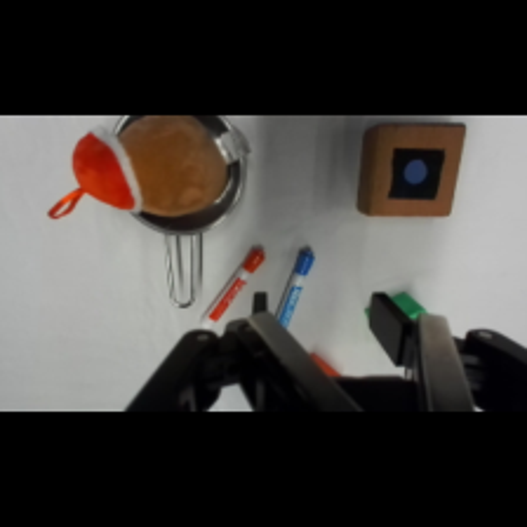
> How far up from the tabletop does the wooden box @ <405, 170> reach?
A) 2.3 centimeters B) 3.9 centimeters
B)
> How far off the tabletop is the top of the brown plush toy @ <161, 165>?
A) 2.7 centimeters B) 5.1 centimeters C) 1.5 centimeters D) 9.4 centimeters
D)
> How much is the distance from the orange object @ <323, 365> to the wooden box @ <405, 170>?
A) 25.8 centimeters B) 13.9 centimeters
A)
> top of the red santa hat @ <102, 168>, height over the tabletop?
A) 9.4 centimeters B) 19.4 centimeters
A)
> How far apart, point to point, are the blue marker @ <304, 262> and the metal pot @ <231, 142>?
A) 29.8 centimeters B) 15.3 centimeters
B)
